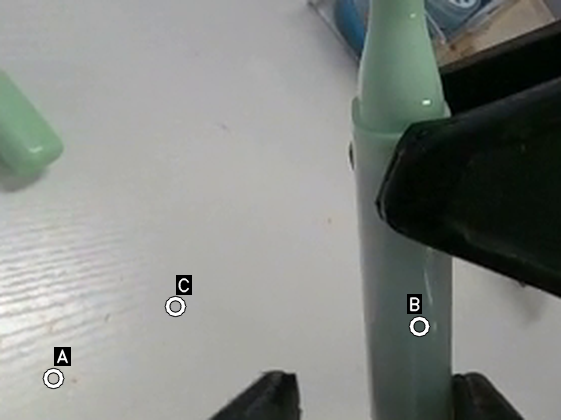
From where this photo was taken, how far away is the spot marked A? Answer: approximately 304 millimetres
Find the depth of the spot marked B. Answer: approximately 118 millimetres
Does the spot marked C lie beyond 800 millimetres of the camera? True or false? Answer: false
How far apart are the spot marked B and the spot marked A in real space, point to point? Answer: approximately 218 millimetres
